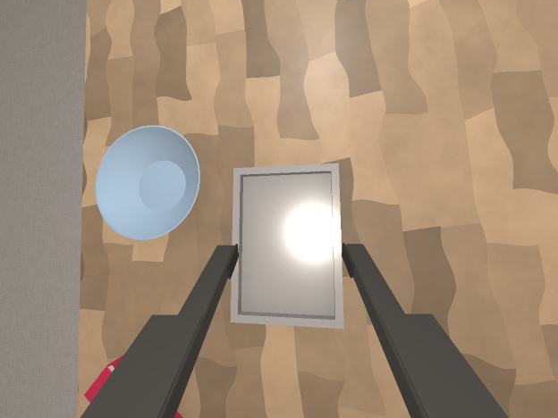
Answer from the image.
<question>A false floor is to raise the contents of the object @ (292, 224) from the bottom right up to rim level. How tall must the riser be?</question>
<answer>0.011 m</answer>
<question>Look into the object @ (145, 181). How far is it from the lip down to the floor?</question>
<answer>0.028 m</answer>
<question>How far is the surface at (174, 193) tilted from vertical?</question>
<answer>90°</answer>
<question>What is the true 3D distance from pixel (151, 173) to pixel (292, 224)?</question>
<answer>0.194 m</answer>
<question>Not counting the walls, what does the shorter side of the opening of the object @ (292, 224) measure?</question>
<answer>0.102 m</answer>
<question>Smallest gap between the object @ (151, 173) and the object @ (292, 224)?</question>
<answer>0.036 m</answer>
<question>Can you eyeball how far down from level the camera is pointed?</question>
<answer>78°</answer>
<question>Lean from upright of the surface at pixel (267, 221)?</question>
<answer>90°</answer>
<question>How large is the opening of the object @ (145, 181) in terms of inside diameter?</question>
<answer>0.130 m</answer>
